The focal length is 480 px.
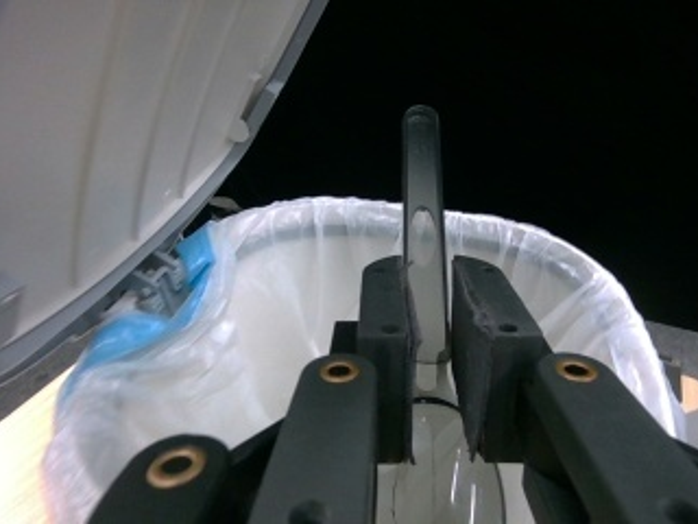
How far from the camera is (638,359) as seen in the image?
17.0cm

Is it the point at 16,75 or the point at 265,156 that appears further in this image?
the point at 265,156

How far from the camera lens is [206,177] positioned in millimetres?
241

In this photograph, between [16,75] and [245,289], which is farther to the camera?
[245,289]

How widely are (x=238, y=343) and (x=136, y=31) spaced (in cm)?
16.2

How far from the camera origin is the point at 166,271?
0.700ft

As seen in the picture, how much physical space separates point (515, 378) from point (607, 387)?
0.016 metres

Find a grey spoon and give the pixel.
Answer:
(422, 234)

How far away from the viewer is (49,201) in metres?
0.134

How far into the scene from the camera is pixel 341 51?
0.697 m

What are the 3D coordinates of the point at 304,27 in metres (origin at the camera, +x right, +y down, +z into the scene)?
(-0.021, -0.112, 0.228)

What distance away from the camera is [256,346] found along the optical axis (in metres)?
0.268

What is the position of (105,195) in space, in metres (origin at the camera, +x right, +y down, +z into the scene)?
(-0.080, -0.022, 0.163)

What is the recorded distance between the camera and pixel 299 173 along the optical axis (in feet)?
2.696

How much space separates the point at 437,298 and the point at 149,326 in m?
0.135

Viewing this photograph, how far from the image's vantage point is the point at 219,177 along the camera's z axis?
0.814ft

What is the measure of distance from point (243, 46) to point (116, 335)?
0.125m

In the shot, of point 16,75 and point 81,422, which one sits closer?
point 16,75
